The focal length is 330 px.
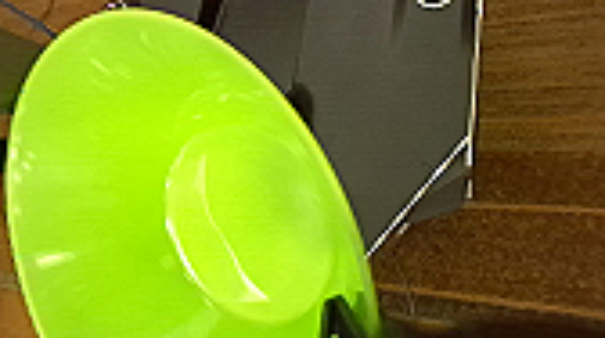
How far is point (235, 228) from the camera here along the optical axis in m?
0.171

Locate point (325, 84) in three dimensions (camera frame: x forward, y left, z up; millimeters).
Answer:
(439, -33, 114)

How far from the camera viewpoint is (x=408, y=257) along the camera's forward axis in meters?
0.674

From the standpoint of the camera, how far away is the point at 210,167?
0.171m

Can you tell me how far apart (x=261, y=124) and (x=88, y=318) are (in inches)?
4.98

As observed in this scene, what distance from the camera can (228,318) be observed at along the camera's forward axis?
0.568ft

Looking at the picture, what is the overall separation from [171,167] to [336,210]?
10.9cm

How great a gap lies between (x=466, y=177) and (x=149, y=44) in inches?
15.08

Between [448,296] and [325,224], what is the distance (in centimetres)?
61.3

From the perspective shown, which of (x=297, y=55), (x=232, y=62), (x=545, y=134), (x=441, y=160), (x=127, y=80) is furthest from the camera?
(x=545, y=134)

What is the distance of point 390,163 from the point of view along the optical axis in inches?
15.46

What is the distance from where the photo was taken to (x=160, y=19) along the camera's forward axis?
0.112 m

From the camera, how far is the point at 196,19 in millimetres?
531

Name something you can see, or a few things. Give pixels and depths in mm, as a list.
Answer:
- wide lime-green bowl [181,199]: 177 mm

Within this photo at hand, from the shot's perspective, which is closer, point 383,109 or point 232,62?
point 232,62

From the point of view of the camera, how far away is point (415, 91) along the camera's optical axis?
0.402 metres

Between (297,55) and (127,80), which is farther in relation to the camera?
(297,55)

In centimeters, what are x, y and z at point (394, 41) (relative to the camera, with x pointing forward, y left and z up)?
(42.2, -12.0, 16.6)
